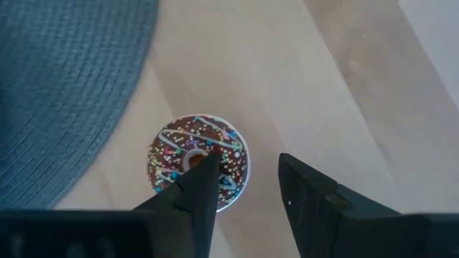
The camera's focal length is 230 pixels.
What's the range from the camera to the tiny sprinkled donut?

Around 11.0 cm.

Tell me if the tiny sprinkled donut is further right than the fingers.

No.

